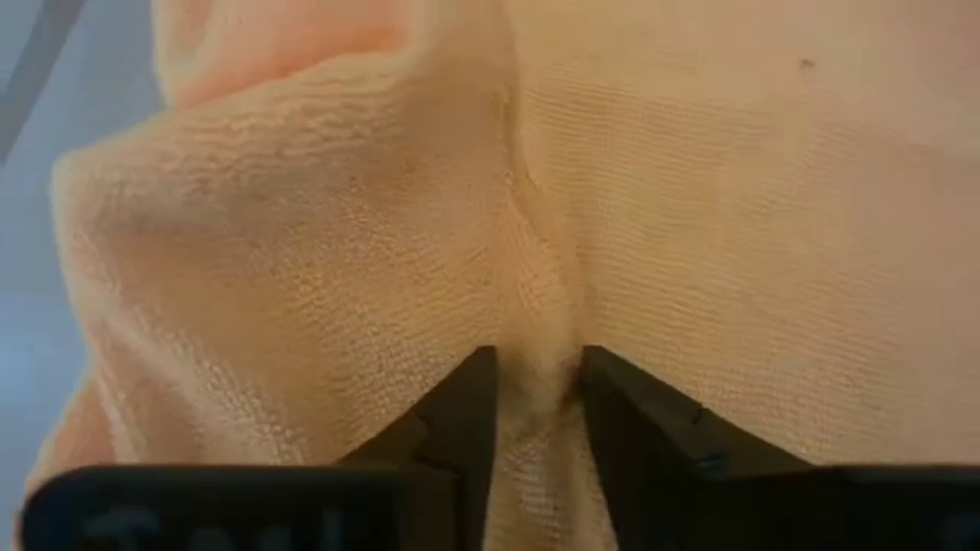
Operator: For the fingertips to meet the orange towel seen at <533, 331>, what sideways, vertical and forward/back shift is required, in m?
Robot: 0.002 meters to the left, 0.007 meters up and 0.001 meters forward
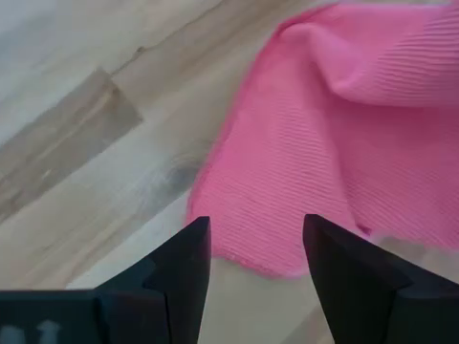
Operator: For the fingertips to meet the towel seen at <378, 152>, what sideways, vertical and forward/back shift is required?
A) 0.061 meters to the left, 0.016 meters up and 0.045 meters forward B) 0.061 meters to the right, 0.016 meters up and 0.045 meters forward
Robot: B)
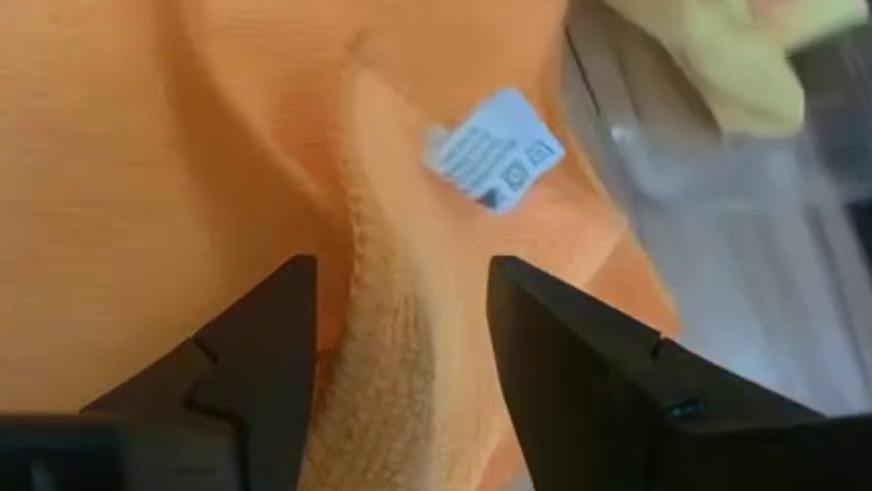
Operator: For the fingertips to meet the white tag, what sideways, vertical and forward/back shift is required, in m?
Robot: 0.018 meters to the right, 0.014 meters up and 0.026 meters forward
